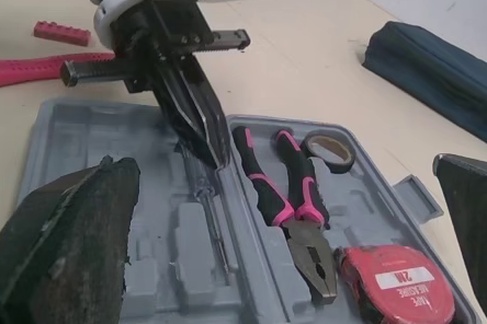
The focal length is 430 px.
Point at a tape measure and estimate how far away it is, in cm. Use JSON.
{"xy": [401, 290], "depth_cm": 23.3}
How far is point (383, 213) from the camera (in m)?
0.301
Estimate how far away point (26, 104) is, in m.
0.303
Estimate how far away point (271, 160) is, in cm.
32.2
